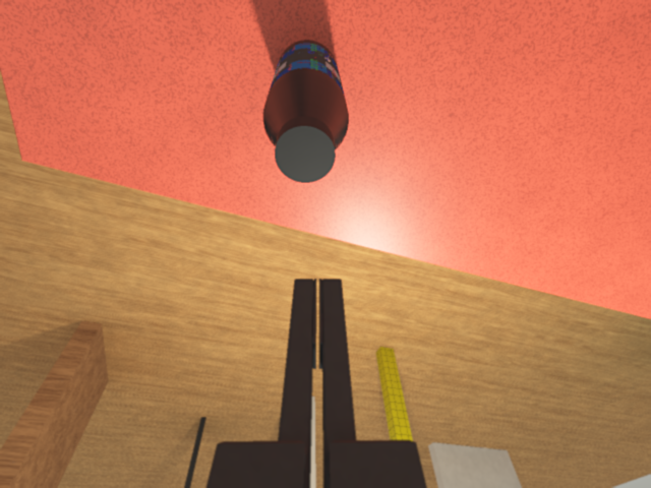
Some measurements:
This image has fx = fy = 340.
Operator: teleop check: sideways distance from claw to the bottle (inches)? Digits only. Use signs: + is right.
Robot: -0.2
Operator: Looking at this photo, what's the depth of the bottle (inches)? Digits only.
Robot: 6.8
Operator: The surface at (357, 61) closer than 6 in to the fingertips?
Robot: no
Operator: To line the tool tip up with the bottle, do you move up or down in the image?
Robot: up
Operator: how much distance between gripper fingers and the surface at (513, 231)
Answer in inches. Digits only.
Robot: 14.2
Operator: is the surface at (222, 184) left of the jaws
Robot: yes
